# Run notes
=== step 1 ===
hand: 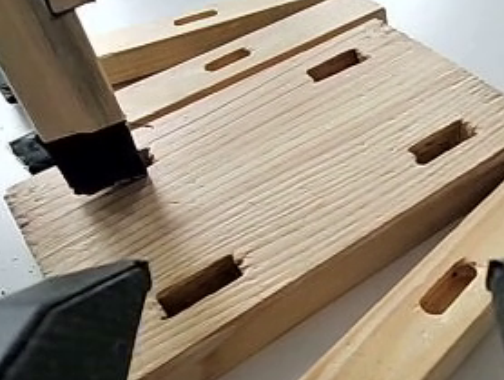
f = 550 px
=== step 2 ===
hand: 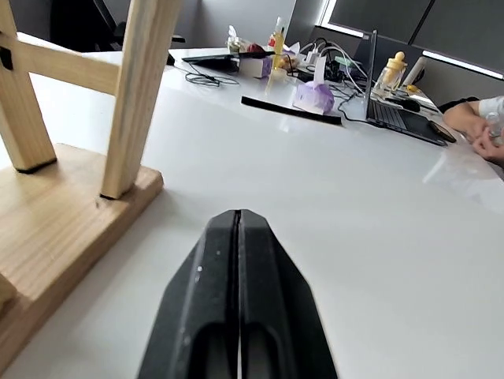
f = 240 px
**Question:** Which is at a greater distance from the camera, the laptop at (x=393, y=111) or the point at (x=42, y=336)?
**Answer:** The laptop at (x=393, y=111), I'd say.

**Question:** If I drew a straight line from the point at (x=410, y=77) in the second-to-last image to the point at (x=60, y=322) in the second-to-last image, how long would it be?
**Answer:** It's about 22.9 cm.

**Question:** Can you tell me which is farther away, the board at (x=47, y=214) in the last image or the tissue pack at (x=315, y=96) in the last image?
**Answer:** Probably the tissue pack.

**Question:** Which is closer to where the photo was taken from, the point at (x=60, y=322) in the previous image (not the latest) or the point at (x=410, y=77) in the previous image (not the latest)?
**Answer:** The point at (x=60, y=322) in the previous image (not the latest) sits closer.

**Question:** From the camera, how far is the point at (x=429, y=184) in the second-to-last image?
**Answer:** I'd estimate 21.2 cm.

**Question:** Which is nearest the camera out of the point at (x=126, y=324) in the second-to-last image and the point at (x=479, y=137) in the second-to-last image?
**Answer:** The point at (x=126, y=324) in the second-to-last image, I think.

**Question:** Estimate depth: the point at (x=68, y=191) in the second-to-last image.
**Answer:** About 25.1 cm from the camera.

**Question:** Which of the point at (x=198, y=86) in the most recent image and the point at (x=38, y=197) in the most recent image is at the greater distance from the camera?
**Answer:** The point at (x=198, y=86) in the most recent image is further.

